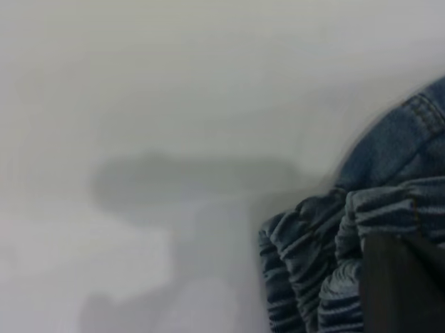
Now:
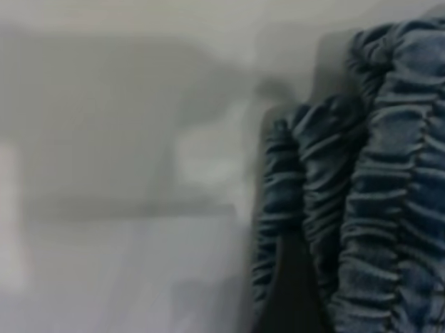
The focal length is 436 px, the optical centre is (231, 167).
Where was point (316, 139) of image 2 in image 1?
[286, 243]
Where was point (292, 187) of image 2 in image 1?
[282, 279]
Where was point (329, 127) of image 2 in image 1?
[295, 229]
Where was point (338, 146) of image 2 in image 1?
[304, 244]
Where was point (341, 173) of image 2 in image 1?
[311, 264]
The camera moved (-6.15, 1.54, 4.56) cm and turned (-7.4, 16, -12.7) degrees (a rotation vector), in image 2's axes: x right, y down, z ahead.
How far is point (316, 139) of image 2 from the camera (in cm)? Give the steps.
Match in image 1: (286, 243)
Lens distortion: small
Without the rotation = (286, 243) rotated by (7.4, -16, 12.7) degrees = (153, 183)
Parallax in x = 153 - 316 = -163 px
Pixels from centre = 153 - 231 = -78 px
Depth = (focal length * move right - pixels from centre * move ahead) / parallax = (436 * (-6.15) - (-78) * 4.56) / (-163) = (-2681.4 - (-355.68)) / (-163) = -2325.72 / (-163) = 14.3 cm
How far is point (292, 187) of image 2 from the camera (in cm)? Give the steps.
Match in image 1: (282, 279)
Lens distortion: small
Without the rotation = (282, 279) rotated by (7.4, -16, 12.7) degrees = (141, 217)
Parallax in x = 141 - 292 = -151 px
Pixels from centre = 141 - 231 = -90 px
Depth = (focal length * move right - pixels from centre * move ahead) / parallax = (436 * (-6.15) - (-90) * 4.56) / (-151) = (-2681.4 - (-410.4)) / (-151) = -2271 / (-151) = 15.0 cm
